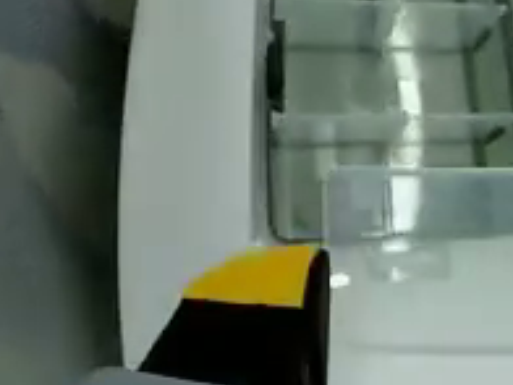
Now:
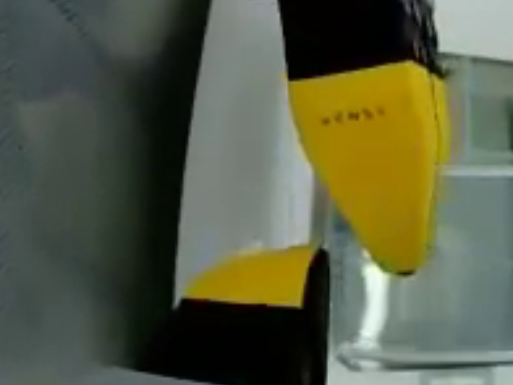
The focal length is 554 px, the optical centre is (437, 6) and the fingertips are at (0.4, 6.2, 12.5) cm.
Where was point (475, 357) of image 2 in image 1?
[435, 243]
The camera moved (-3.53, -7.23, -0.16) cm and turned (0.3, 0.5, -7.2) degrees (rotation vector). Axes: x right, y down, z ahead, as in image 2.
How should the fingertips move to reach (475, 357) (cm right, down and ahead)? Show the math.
In image 1: (435, 243)
Lens distortion: too large to triangulate
Estimated depth: about 23.0 cm
Right of the camera: about 1.8 cm
Down from the camera: about 17.0 cm
From the fingertips = (right, down, depth) - fingertips = (1.8, 17.0, 23.0) - (0.4, 6.2, 12.5) = (1.4, 10.8, 10.5) cm
Between the fingers? no
